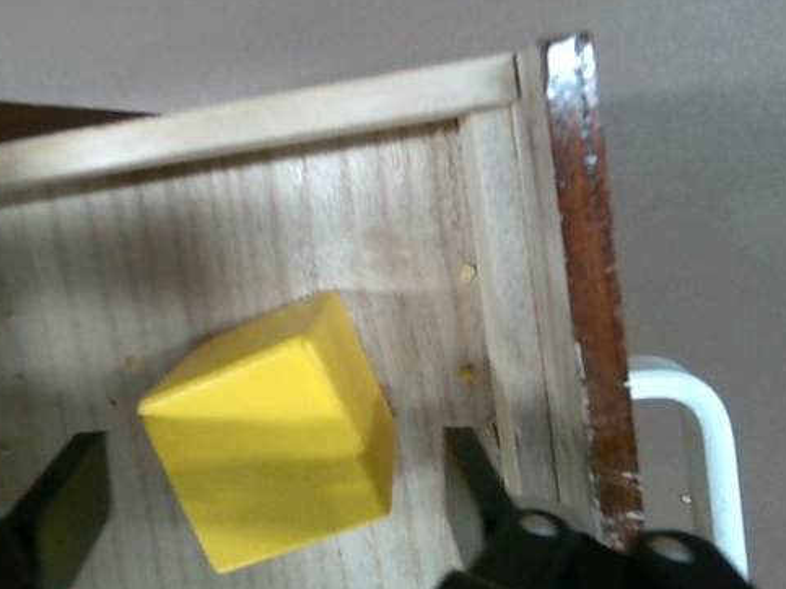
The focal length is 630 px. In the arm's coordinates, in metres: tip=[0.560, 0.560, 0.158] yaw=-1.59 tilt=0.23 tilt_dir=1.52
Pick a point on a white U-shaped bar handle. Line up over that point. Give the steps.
White U-shaped bar handle: pixel (721, 453)
Spot straight below the gripper: (276, 446)
Offset right in the picture ≈ 0.110 m
Offset up in the picture ≈ 0.002 m
Picture right, in the arm's axes = (cos(yaw), sin(yaw)) = (cos(-1.59), sin(-1.59)) = (-0.019, -1.000)
Picture up, in the arm's axes = (-sin(yaw), cos(yaw)) = (1.000, -0.019)
Move = offset right × picture right + offset up × picture up = 0.110 × (-0.019, -1.000) + 0.002 × (1.000, -0.019) = (0.000, -0.110) m
Target = tip + move = (0.560, 0.560) + (0.000, -0.110) = (0.560, 0.450) m
Length of the move = √(0.000² + (-0.110)²) = 0.110 m
Already lined up (within 0.02 m)? 0.110 ≥ 0.02, so no
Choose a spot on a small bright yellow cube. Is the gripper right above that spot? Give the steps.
Small bright yellow cube: pixel (274, 451)
Spot straight below the gripper: (276, 446)
Offset right in the picture ≈ 0.006 m
Offset up in the picture ≈ 0.009 m
Picture right, in the arm's axes = (cos(yaw), sin(yaw)) = (cos(-1.59), sin(-1.59)) = (-0.019, -1.000)
Picture up, in the arm's axes = (-sin(yaw), cos(yaw)) = (1.000, -0.019)
Move = offset right × picture right + offset up × picture up = 0.006 × (-0.019, -1.000) + 0.009 × (1.000, -0.019) = (0.009, -0.006) m
Target = tip + move = (0.560, 0.560) + (0.009, -0.006) = (0.569, 0.554) m
Length of the move = √(0.009² + (-0.006)²) = 0.011 m
Lined up (within 0.02 m)? 0.011 < 0.02, so yes
